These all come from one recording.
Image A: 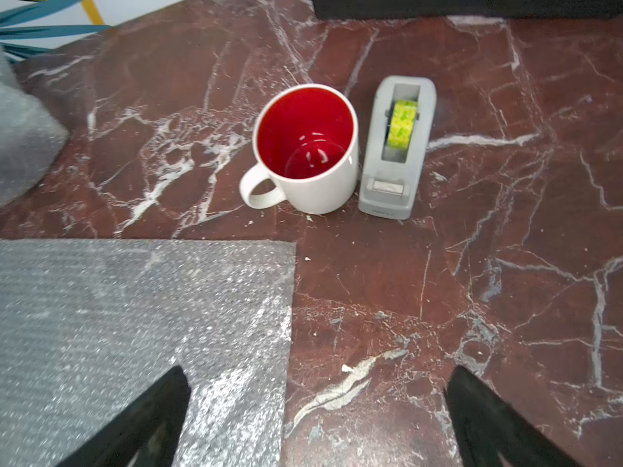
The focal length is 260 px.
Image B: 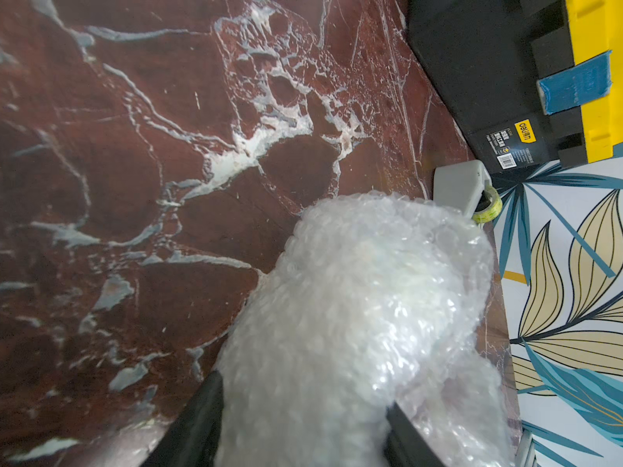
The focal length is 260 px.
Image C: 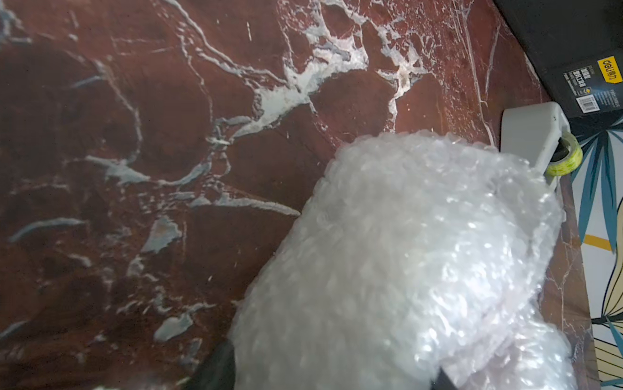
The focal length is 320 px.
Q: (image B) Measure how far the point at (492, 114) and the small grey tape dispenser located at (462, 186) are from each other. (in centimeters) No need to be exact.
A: ~17 centimetres
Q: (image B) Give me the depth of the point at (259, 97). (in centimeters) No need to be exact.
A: ~16 centimetres
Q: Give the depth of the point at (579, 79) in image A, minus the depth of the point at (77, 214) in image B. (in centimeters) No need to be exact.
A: 17 centimetres
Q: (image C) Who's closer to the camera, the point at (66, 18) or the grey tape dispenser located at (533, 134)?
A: the point at (66, 18)
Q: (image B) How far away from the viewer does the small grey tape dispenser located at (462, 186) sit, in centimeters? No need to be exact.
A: ~32 centimetres
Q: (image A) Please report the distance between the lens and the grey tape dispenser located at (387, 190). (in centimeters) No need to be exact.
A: ~23 centimetres
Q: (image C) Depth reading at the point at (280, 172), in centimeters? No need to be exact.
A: ~15 centimetres
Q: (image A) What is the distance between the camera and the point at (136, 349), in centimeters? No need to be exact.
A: ~28 centimetres
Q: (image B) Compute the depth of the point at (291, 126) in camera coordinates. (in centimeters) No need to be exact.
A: ~18 centimetres
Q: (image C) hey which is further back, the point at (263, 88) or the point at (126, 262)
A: the point at (263, 88)
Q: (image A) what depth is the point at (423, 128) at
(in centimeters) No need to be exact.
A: ~23 centimetres
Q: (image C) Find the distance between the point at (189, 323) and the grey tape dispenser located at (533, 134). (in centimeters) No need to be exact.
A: ~34 centimetres
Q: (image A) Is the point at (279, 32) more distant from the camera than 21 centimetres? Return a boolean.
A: true
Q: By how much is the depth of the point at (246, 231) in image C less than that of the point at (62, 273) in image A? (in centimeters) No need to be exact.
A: 18 centimetres
